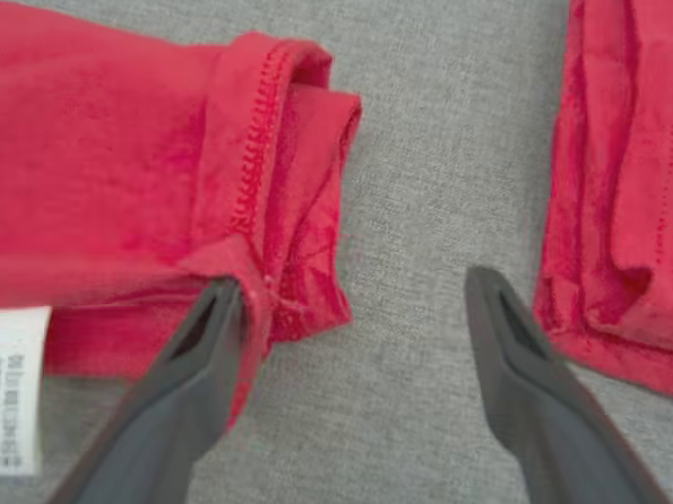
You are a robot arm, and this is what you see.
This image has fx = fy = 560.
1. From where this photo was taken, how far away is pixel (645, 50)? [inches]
5.9 in.
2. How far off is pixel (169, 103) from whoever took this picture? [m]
0.144 m.
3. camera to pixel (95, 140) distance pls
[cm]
14.5 cm.
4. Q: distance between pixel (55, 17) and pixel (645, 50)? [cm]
16.9 cm.
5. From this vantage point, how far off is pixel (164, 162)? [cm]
14.3 cm.
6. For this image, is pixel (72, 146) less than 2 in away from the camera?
No.
